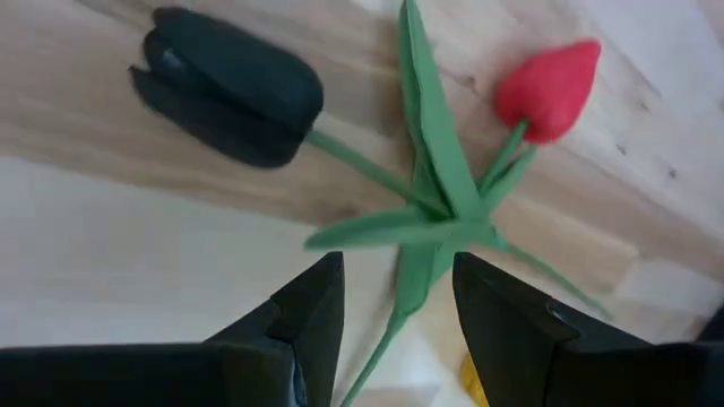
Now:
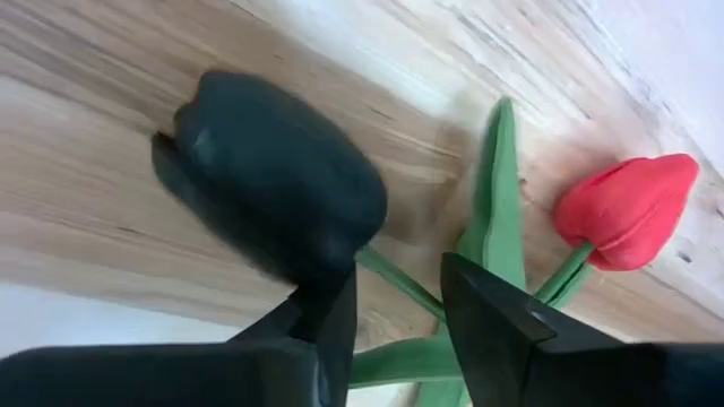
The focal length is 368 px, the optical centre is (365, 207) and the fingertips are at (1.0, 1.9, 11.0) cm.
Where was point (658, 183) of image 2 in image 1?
[572, 65]
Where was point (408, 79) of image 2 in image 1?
out of view
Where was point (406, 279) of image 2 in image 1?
[368, 162]
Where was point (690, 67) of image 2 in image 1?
out of view
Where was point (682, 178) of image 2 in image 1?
[590, 58]
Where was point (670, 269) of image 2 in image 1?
[609, 161]
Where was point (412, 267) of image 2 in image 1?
[372, 152]
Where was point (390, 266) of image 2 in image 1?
[353, 150]
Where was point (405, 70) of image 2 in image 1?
out of view
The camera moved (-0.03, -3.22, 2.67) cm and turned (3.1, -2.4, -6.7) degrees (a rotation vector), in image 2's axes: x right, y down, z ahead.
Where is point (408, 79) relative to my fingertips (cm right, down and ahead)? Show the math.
In image 1: out of view, so can't triangulate
Estimated depth ~ 9.4 cm
Right of the camera = (x - centre x) * depth / focal length = (408 - 365) * 9.4 / 368 = 1.1 cm
Down from the camera = (y - centre y) * depth / focal length = (79 - 207) * 9.4 / 368 = -3.3 cm
From the fingertips = (right, down, depth) - fingertips = (1.1, -3.3, 9.4) - (1.0, 1.9, 11.0) = (0.1, -5.2, -1.6) cm
If I closed now, would that point be between the fingertips? no
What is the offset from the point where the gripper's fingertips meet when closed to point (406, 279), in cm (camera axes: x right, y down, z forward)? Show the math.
In image 1: (368, 162)
Lens distortion: small
With the camera's turn undone = (368, 162) rotated by (-3.1, 2.4, 6.7) degrees = (387, 184)
Parallax in y = 184 - 279 = -95 px
Pixels from centre = 184 - 207 = -23 px
Depth = (focal length * move down - pixels from centre * move ahead) / parallax = (368 * (-3.22) - (-23) * 2.67) / (-95) = (-1184.96 - (-61.41)) / (-95) = -1123.55 / (-95) = 11.8 cm
Right of the camera = (x - centre x) * depth / focal length = (406 - 365) * 11.8 / 368 = 1.3 cm
Down from the camera = (y - centre y) * depth / focal length = (279 - 207) * 11.8 / 368 = 2.3 cm
From the fingertips = (right, down, depth) - fingertips = (1.3, 2.3, 11.8) - (1.0, 1.9, 11.0) = (0.3, 0.4, 0.8) cm
If I closed now, would that point be between the fingertips? maybe
